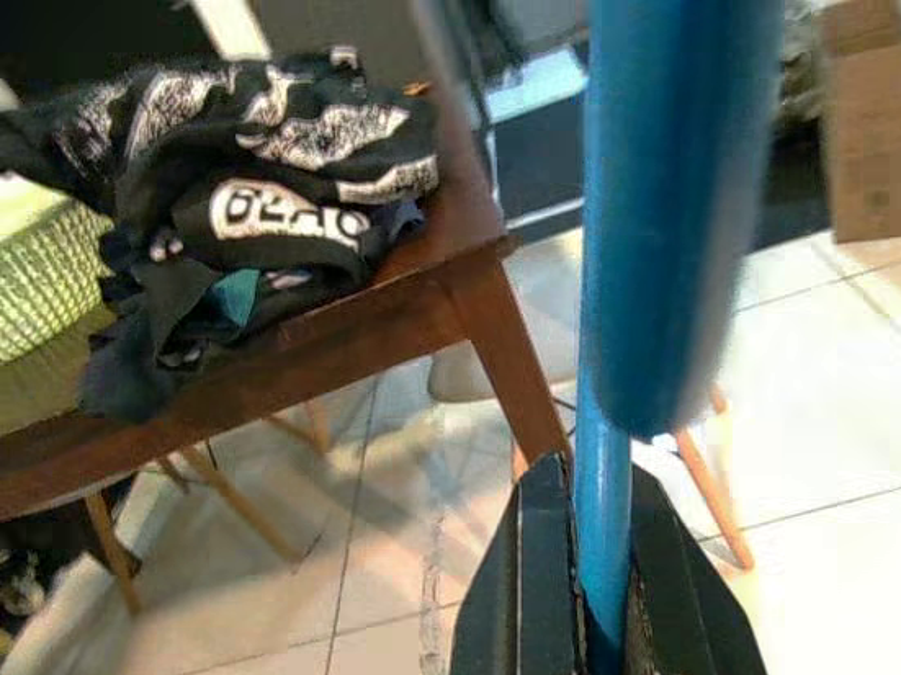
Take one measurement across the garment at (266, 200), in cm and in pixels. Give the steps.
True size: about 24.6 cm
Opposite edges: (103, 256), (434, 143)
Apparent size = sqrt((434 - 103)^2 + (256 - 143)^2) = 350 px
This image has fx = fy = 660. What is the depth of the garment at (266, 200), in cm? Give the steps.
Distance from the camera = focal length * true size / apparent size = 660 * 24.6 / 350 = 46.4 cm
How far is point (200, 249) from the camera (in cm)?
42.1
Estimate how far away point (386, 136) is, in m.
0.464
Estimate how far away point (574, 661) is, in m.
0.065
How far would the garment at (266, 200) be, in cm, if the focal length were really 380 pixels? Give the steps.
Distance from the camera = focal length * true size / apparent size = 380 * 24.6 / 350 = 26.7 cm
